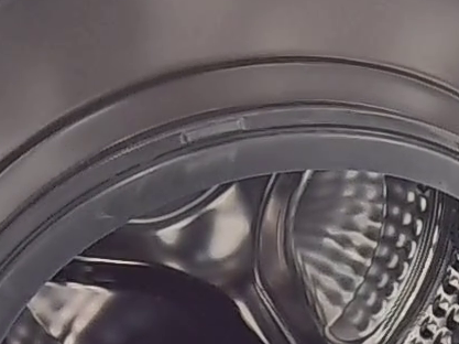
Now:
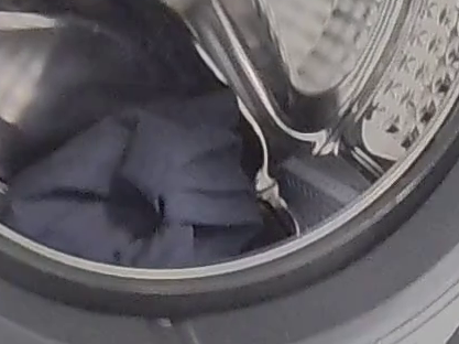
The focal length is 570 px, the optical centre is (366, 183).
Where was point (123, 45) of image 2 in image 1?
[180, 314]
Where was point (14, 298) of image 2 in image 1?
out of view
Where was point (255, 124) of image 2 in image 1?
out of view
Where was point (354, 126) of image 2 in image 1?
out of view
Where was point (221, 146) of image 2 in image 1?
out of view
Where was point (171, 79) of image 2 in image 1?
out of view
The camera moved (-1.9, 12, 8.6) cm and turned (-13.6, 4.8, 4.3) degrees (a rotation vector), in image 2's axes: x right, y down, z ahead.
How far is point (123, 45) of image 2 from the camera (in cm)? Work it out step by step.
Same point in image 1: (180, 314)
Lens distortion: too large to triangulate
Estimated depth: about 41.8 cm
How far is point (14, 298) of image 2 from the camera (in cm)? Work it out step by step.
Same point in image 1: out of view, so can't triangulate
Estimated depth: about 20.4 cm
